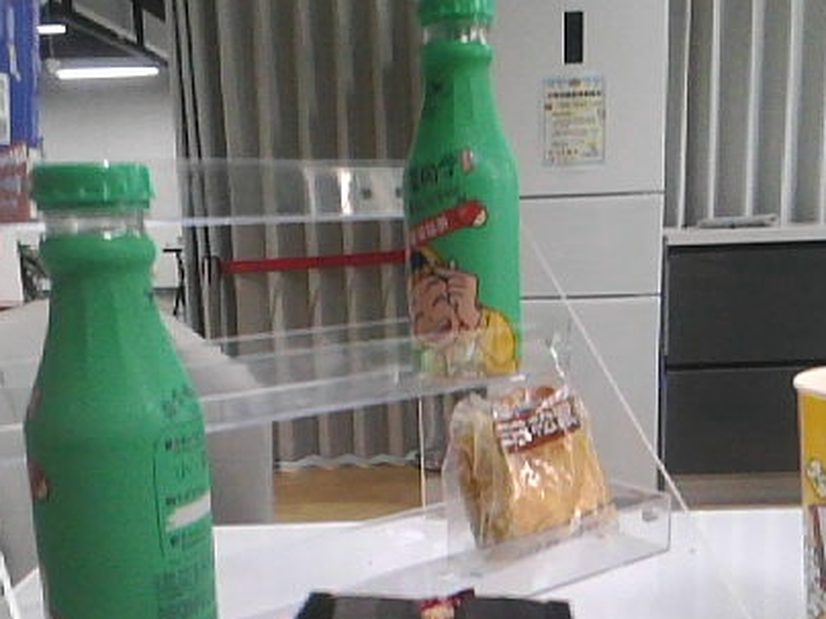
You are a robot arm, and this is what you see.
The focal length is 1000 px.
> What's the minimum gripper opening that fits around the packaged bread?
The breadth of the packaged bread is about 3.2 inches.
